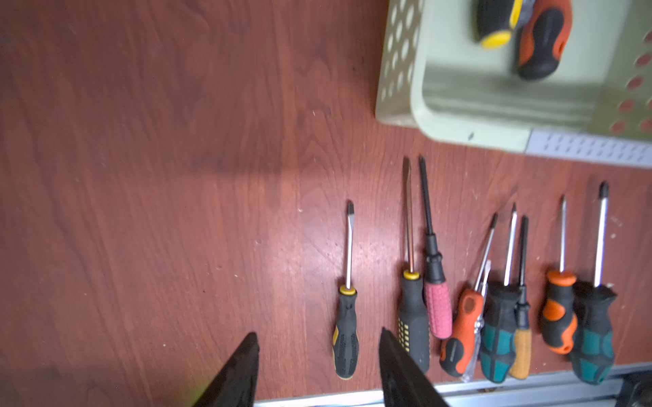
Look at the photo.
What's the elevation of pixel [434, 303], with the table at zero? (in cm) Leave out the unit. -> 1.8
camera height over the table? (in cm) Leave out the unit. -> 19.5
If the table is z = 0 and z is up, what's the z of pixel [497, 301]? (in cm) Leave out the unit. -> 1.7
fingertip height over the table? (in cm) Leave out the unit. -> 11.5
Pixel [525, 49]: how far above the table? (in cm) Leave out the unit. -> 1.7
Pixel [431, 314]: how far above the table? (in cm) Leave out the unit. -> 1.6
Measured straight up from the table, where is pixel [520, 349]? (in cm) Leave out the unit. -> 2.2
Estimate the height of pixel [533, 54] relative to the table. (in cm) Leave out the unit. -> 2.2
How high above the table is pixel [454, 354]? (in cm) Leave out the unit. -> 2.1
